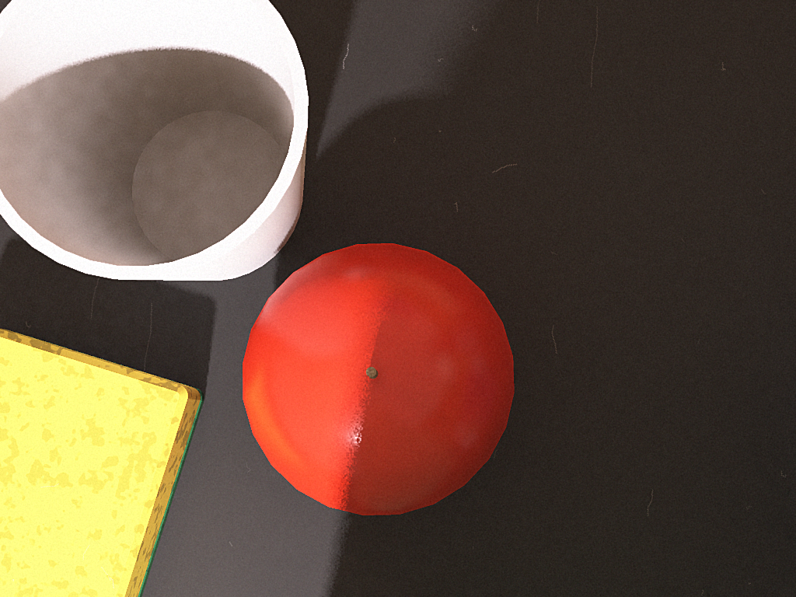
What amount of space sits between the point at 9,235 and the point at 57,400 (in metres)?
0.064

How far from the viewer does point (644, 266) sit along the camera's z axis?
1.417 feet

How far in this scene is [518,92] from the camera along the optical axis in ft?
1.436

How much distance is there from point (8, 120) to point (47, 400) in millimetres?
92

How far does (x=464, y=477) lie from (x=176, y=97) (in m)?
0.138

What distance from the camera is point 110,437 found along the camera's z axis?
1.313 feet

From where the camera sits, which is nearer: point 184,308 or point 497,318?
point 497,318

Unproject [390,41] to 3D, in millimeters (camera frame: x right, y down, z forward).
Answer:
(-2, -78, 440)

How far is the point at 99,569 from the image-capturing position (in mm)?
397

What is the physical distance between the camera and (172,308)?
0.435 m

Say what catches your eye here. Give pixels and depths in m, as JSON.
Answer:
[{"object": "cup", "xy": [151, 134], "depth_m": 0.434}]

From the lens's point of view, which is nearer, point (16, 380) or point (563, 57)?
point (16, 380)

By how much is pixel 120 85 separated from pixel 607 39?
0.480ft

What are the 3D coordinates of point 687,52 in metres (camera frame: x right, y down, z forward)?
(0.087, -0.074, 0.438)

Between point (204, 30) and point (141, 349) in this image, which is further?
point (141, 349)

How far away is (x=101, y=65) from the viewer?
0.378 meters

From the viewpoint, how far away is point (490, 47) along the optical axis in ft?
1.441

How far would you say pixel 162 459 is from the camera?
40.0 centimetres
